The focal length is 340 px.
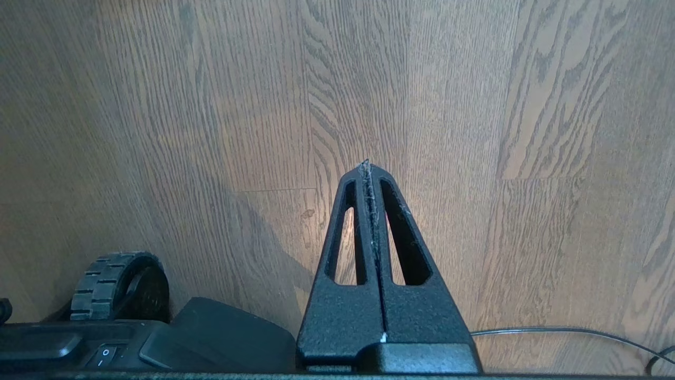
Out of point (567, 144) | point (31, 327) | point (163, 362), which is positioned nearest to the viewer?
point (163, 362)

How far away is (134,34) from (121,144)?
0.146 meters

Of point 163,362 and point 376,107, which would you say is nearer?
point 163,362

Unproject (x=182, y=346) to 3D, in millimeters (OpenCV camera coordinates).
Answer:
(-166, 163, 362)

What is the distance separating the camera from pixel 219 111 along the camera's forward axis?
17.29 inches

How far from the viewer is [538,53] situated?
0.398 metres

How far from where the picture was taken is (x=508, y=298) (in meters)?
0.539

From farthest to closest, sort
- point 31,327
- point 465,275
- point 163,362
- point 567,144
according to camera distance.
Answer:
1. point 465,275
2. point 567,144
3. point 31,327
4. point 163,362

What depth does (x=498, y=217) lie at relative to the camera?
0.483 metres

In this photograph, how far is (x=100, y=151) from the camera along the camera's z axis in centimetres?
46.6

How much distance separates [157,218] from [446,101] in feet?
1.439

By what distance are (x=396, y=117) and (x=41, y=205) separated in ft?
1.736

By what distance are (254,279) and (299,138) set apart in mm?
246

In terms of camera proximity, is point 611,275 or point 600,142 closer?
point 600,142

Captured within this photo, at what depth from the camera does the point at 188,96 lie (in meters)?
0.432

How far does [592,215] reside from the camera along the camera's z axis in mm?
482

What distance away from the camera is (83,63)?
1.374 ft

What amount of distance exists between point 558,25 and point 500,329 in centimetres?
45.6

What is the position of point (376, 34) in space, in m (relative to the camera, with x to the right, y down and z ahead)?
(0.045, -0.186, 0.395)

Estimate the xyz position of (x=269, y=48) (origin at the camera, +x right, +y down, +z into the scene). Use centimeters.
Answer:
(-8.2, -17.3, 40.7)

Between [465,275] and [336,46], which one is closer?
[336,46]

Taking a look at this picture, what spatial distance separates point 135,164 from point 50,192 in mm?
144

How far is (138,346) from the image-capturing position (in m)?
0.340
